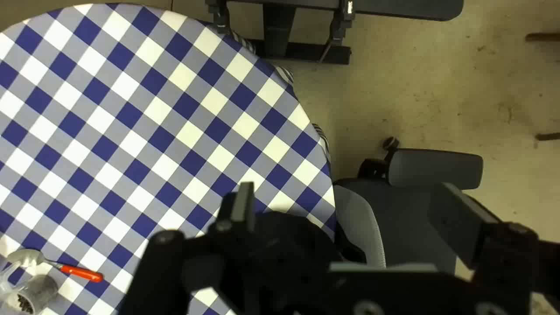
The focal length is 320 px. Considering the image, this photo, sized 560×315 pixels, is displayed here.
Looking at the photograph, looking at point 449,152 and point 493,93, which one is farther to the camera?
point 493,93

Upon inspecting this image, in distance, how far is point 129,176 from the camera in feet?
2.264

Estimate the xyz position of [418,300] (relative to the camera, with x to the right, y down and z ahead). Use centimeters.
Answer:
(3.6, 3.8, 8.5)

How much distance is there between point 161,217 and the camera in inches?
27.67

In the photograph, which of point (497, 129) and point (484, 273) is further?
point (497, 129)

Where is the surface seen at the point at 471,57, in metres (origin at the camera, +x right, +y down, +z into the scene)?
(0.874, -0.460, 1.472)

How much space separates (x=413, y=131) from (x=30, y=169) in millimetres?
1421

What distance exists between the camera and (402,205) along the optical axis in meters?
0.982

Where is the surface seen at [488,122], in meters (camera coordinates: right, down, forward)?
(0.981, -0.168, 1.517)

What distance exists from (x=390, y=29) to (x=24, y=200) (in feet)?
4.746

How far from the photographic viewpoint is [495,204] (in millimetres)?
1578

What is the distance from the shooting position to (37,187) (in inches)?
27.24

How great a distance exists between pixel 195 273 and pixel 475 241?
0.351 ft

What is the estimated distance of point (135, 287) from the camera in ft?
0.281

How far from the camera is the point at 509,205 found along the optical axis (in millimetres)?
1582

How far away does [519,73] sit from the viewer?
1.493 meters

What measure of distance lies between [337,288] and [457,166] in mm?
851

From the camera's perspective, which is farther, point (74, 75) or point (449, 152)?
point (449, 152)

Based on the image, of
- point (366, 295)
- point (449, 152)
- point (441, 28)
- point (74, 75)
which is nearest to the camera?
point (366, 295)

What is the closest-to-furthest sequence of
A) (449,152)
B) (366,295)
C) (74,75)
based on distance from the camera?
(366,295)
(74,75)
(449,152)

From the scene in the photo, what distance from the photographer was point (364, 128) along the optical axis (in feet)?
4.899

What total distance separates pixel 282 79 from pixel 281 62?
32.54 inches

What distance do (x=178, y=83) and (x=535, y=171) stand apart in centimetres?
172.5
